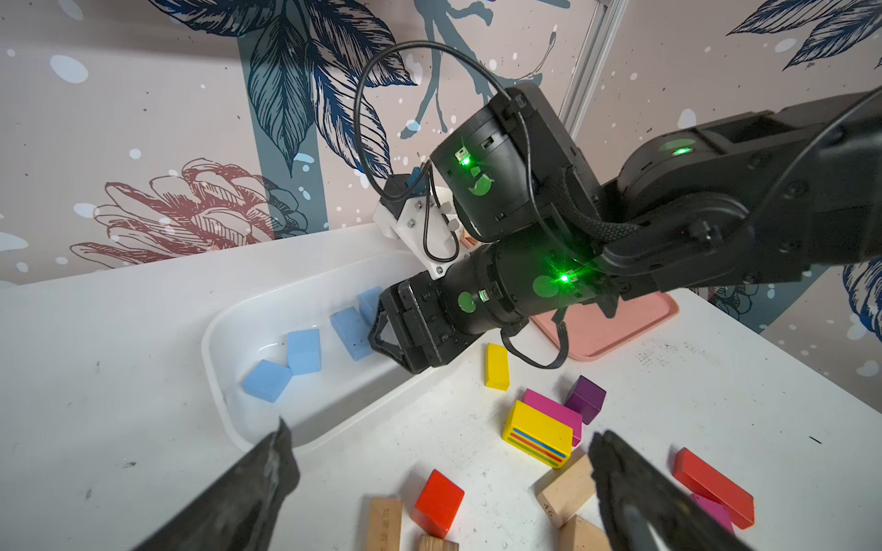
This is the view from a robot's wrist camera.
<question>Give your best guess for how wide the blue cube seen at (264,383) is.
a. 7 cm
b. 15 cm
c. 31 cm
d. 4 cm</question>
<answer>d</answer>
